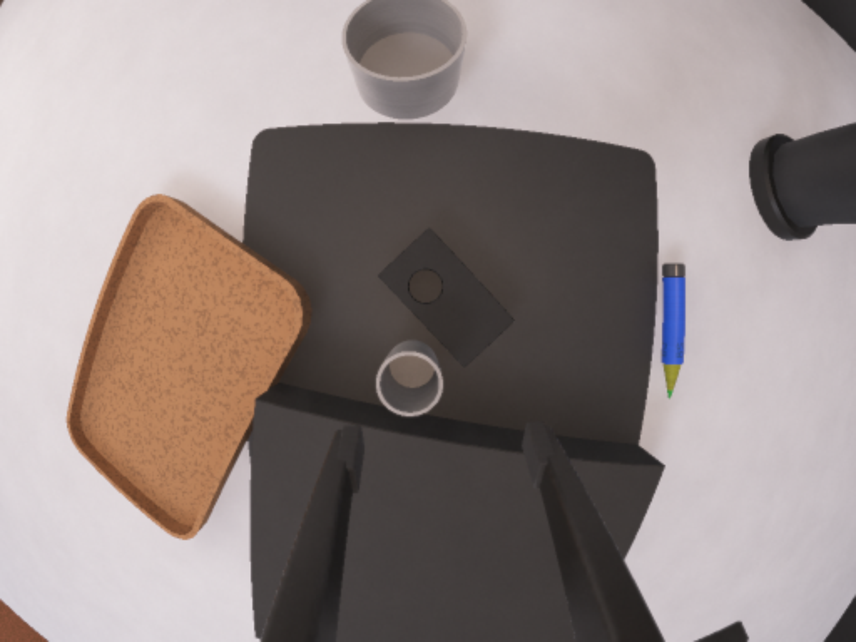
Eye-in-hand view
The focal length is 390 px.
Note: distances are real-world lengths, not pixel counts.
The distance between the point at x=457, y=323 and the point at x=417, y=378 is 4.4 cm.
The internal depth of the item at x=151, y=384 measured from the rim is 1.4 cm.
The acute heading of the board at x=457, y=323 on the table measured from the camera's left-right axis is 47 degrees.
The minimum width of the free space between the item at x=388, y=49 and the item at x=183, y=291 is 11.4 cm.
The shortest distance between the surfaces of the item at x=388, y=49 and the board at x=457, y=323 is 7.3 cm.
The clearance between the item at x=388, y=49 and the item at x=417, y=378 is 13.5 cm.
